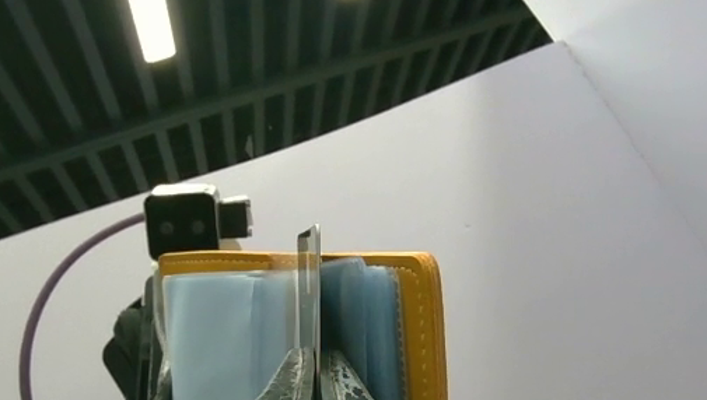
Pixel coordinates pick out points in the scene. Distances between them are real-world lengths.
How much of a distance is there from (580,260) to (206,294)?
2.386 ft

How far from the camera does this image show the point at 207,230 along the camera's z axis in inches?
13.75

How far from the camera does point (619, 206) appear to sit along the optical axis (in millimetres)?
879

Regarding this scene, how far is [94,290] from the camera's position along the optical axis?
2.528ft

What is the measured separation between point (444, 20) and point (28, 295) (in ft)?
9.17

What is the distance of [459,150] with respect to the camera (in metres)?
0.91

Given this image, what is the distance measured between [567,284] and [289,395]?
785mm

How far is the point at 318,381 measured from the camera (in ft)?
0.38

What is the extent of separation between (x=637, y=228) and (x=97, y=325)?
744 mm

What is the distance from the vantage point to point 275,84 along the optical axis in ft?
9.59

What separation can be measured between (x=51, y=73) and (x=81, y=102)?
0.762 feet

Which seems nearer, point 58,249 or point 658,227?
point 58,249

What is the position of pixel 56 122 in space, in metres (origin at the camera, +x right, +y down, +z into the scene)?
(-1.284, -0.333, 2.607)

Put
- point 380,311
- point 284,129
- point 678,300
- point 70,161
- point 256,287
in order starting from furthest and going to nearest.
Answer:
1. point 284,129
2. point 70,161
3. point 678,300
4. point 256,287
5. point 380,311

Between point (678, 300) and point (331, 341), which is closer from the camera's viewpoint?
point (331, 341)

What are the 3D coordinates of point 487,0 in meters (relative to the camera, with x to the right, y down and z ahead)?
(0.672, -0.997, 3.207)

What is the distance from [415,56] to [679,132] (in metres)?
2.59

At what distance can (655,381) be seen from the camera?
772mm

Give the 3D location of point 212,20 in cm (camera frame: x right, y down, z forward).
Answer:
(-56.8, -71.1, 247.9)

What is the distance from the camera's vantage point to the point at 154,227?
34.3 cm

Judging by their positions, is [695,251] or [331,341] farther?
[695,251]

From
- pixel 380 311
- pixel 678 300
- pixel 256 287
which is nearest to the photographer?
pixel 380 311

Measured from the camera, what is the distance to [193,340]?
207mm
